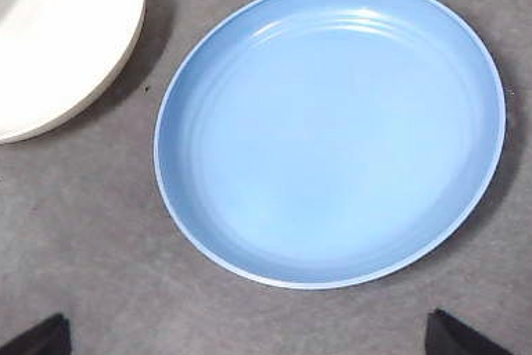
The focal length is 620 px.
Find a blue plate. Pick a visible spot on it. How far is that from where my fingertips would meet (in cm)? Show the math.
Where the fingertips would meet: at (253, 332), depth: about 12.3 cm
Blue plate: at (333, 129), depth: about 37.4 cm
Ahead = object depth - fingertip depth = 37.4 - 12.3 = 25.1 cm
Right of the fingertips: about 5.0 cm
Down from the fingertips: about -6.1 cm
Straight-line distance = sqrt(ahead^2 + right^2 + down^2) = sqrt(25.1^2 + 5.0^2 + (-6.1)^2) = 26.3 cm
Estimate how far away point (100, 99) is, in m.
0.440
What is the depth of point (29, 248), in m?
0.404
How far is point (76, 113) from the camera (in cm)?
41.8
